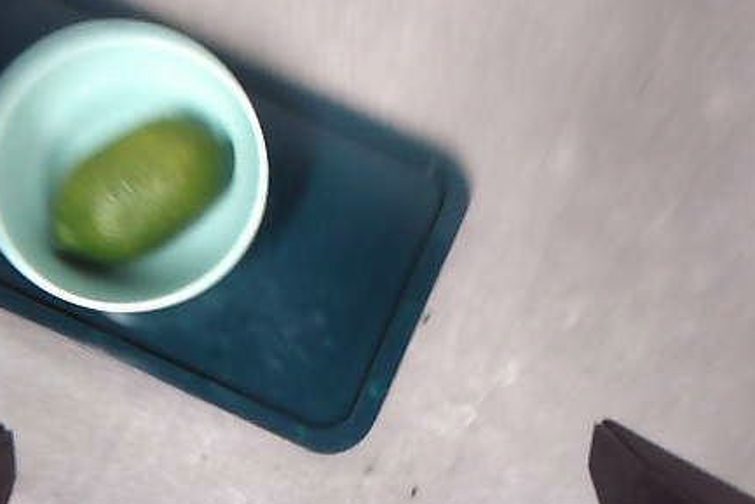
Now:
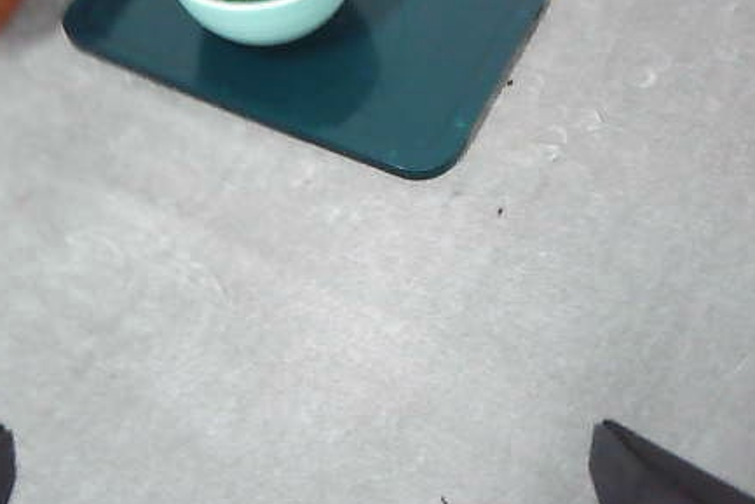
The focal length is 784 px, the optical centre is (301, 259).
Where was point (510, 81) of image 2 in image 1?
[426, 316]
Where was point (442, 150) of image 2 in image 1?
[356, 425]
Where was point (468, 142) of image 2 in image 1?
[382, 405]
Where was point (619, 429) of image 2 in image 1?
on the gripper
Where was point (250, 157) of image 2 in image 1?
[135, 423]
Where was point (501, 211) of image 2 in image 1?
[414, 493]
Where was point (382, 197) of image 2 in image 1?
[289, 476]
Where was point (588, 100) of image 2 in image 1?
[507, 344]
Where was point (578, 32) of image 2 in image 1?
[500, 247]
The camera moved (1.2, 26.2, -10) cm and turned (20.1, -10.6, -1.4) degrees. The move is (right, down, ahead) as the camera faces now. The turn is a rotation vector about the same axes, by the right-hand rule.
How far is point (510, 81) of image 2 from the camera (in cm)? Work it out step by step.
Same point in image 1: (426, 316)
Lens distortion: small
Without the rotation = (426, 316) rotated by (-20.1, 10.6, 1.4) degrees = (598, 630)
Parallax in y = 630 - 81 = 549 px
Pixels from centre = 630 - 259 = 371 px
Depth = (focal length * move down - pixels from centre * move ahead) / parallax = (784 * 26.2 - 371 * (-10)) / 549 = (20540.8 - (-3710)) / 549 = 24250.8 / 549 = 44.2 cm
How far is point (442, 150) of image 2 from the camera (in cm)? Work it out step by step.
Same point in image 1: (356, 425)
Lens distortion: small
Without the rotation = (356, 425) rotated by (-20.1, 10.6, 1.4) degrees = (519, 766)
Parallax in y = 766 - 150 = 616 px
Pixels from centre = 766 - 259 = 507 px
Depth = (focal length * move down - pixels from centre * move ahead) / parallax = (784 * 26.2 - 507 * (-10)) / 616 = (20540.8 - (-5070)) / 616 = 25610.8 / 616 = 41.6 cm
